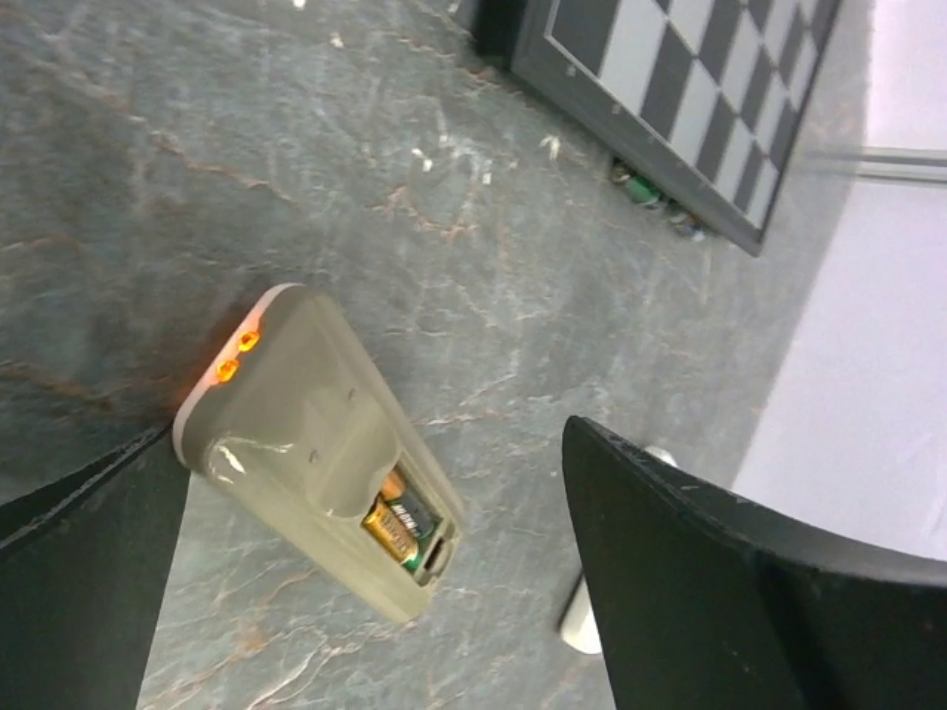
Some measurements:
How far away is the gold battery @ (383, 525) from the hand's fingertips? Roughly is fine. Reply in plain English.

The Euclidean distance from the gripper fingertips to the gold battery @ (383, 525) is 0.04 m.

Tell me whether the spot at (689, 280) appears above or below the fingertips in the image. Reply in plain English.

The spot at (689, 280) appears above the fingertips in the image.

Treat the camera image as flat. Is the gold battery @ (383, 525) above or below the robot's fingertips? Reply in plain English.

In the camera image, the gold battery @ (383, 525) is below the robot's fingertips.

